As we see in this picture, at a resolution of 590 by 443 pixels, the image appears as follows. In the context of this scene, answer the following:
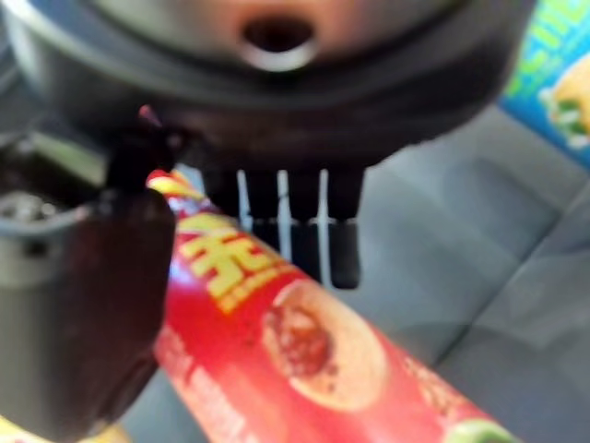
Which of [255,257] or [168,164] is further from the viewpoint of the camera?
[255,257]

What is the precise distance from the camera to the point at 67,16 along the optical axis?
0.131 ft

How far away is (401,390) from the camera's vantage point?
7.6 centimetres

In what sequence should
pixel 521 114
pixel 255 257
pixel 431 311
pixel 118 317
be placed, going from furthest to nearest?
pixel 431 311
pixel 521 114
pixel 255 257
pixel 118 317

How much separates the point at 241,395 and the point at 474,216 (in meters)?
0.259

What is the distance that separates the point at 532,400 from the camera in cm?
12.5

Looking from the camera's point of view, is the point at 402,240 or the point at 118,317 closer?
the point at 118,317

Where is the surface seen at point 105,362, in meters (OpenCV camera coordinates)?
(-0.043, 0.030, 0.065)

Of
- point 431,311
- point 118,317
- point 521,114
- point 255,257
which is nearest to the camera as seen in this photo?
point 118,317

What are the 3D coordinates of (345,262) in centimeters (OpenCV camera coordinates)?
(2.4, 1.4, 12.8)

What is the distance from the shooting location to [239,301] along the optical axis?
0.269 feet

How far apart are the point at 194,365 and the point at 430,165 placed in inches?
10.68

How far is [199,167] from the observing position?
0.093m

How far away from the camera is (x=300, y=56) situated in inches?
1.78

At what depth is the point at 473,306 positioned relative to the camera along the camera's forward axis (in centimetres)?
23.1

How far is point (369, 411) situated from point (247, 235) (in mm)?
67

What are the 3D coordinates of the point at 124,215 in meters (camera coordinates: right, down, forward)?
(-0.034, -0.003, 0.056)

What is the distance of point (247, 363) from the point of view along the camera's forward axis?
7.5 centimetres

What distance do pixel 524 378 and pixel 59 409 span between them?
0.189m

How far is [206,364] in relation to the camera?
3.02 inches

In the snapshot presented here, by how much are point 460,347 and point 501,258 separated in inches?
3.37
